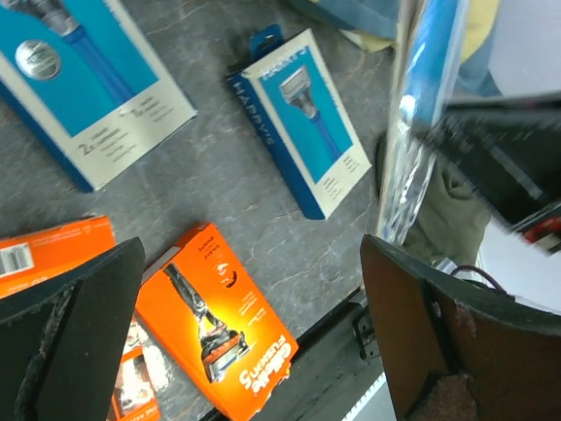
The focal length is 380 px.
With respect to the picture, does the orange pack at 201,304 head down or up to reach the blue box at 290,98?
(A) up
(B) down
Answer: A
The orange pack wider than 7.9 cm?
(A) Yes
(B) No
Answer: A
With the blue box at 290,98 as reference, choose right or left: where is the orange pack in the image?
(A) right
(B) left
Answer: B
